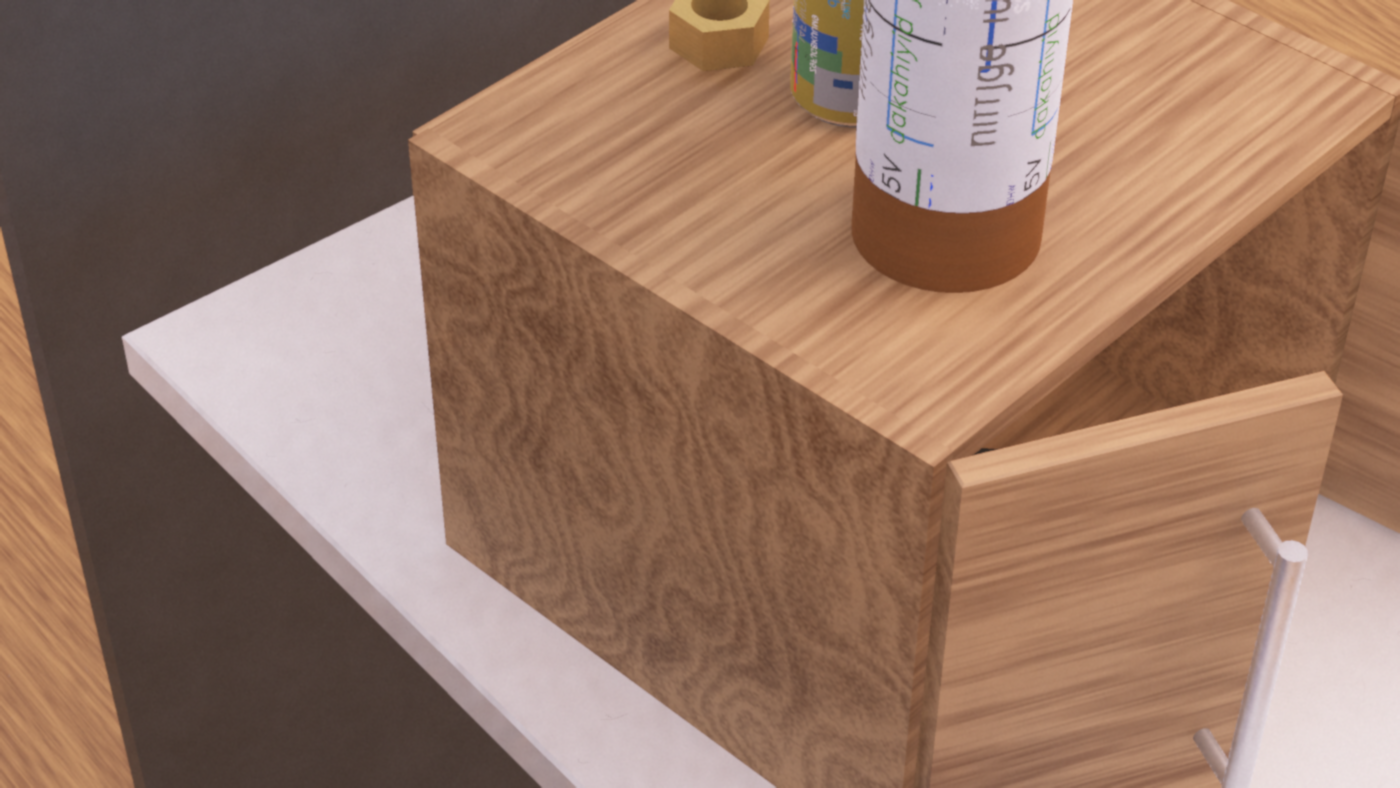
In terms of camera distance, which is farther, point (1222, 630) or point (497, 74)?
point (497, 74)

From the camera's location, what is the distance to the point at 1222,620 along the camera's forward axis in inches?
38.99

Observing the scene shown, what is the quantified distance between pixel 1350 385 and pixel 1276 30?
0.596ft

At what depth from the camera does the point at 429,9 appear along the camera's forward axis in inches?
57.24

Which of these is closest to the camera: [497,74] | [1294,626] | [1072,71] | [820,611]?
[820,611]

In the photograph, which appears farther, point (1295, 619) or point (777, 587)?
point (1295, 619)

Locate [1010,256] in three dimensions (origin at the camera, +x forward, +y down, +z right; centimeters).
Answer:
(95.7, -5.3, 12.0)

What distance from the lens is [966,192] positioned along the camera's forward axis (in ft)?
3.04

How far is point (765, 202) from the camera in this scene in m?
1.00

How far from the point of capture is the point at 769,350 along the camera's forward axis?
93.5cm

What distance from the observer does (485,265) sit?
1.04m

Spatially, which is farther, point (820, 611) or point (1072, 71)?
point (1072, 71)

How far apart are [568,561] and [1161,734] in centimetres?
27.4

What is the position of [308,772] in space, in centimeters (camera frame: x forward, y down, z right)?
(177.7, 27.2, -28.1)

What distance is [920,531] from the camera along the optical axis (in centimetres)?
91.5

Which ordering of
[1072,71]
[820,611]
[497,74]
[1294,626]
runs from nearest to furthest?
[820,611] < [1072,71] < [1294,626] < [497,74]

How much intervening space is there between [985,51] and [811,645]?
0.26 metres

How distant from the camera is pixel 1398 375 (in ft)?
3.76

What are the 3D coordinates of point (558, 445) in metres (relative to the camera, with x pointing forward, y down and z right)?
(1.071, 0.022, -0.061)

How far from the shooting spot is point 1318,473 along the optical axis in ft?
3.11

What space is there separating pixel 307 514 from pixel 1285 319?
0.48 meters

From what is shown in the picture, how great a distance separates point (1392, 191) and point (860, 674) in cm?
33.0

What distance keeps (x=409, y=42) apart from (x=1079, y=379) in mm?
457
